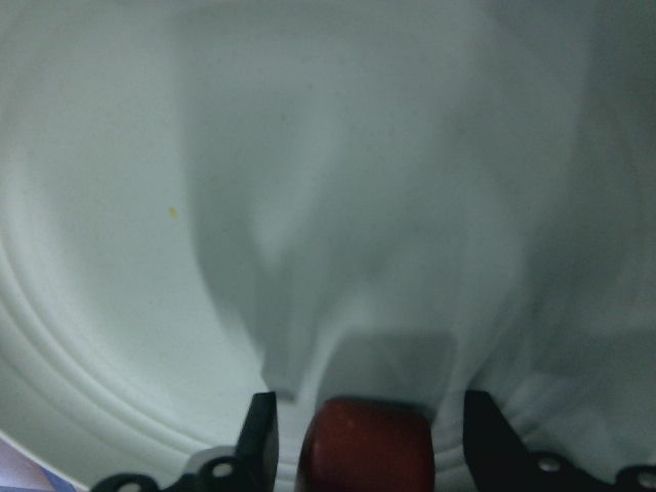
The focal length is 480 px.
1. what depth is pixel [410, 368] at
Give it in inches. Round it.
6 inches
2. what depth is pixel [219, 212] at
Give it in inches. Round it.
5 inches
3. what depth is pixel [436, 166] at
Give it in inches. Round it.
4 inches
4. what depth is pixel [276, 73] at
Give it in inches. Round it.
4 inches
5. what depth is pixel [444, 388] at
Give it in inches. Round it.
6 inches
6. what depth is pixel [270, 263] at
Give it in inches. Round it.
5 inches
